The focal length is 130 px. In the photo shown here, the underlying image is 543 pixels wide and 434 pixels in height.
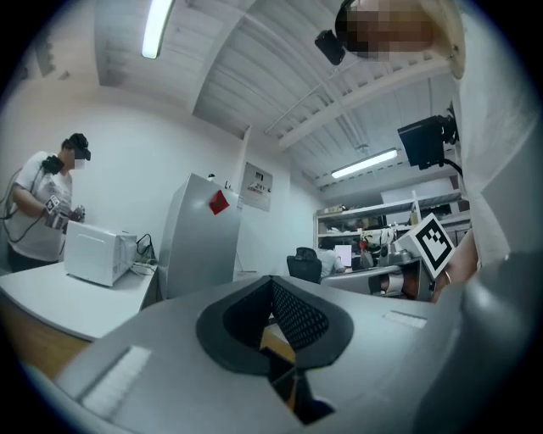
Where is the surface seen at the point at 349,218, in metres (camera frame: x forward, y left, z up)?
(2.669, -1.793, -0.050)

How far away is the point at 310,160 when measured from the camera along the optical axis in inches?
102.95

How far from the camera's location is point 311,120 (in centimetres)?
157.0

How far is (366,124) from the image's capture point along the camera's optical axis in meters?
1.484

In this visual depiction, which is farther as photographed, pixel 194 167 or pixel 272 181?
pixel 272 181

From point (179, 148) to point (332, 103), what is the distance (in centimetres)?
206.5

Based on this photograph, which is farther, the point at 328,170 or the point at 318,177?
the point at 318,177

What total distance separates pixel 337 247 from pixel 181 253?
232.6cm

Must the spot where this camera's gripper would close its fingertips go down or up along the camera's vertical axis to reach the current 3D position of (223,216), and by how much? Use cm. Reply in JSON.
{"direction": "up", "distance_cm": 4.9}

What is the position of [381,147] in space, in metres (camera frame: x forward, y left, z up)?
(1.821, -2.092, 1.321)

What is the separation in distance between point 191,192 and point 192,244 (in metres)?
0.348

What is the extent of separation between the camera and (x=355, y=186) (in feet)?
9.517

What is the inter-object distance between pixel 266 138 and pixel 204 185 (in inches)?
64.75

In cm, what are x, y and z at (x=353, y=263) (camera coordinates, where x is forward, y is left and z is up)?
(104.8, -76.9, -44.5)

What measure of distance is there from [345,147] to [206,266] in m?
2.817

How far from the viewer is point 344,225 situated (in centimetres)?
297.7

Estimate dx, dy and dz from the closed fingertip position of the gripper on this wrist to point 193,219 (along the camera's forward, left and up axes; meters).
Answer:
(0.672, 0.529, 0.033)

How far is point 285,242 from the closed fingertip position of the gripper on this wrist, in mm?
1852

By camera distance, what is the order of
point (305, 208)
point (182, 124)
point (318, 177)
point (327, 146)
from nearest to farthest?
point (182, 124), point (327, 146), point (305, 208), point (318, 177)

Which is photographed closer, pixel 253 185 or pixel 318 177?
pixel 253 185

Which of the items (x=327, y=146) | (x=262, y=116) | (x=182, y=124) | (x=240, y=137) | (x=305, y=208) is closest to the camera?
(x=182, y=124)

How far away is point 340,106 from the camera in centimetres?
113.7

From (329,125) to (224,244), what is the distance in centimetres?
224.5

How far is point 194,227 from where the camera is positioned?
0.783 metres

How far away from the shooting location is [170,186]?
1.189 metres

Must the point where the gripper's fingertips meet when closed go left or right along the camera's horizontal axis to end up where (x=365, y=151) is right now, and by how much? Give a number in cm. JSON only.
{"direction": "right", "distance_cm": 142.1}

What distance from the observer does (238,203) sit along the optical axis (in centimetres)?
110.5
